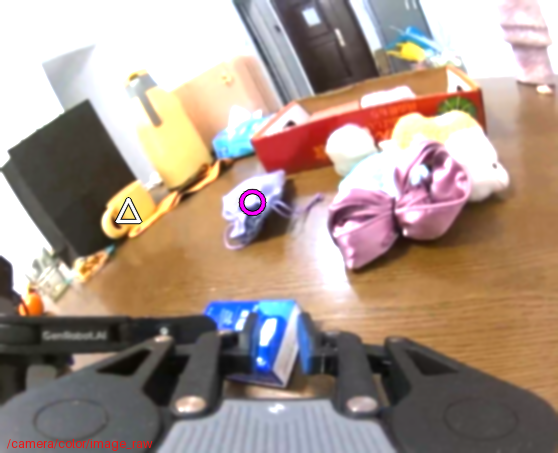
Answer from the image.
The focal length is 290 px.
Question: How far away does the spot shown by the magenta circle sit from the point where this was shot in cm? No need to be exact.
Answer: Close to 31 cm.

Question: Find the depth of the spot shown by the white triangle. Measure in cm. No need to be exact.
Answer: It's 56 cm away.

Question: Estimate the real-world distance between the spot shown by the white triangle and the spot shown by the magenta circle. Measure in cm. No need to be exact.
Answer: Roughly 38 cm.

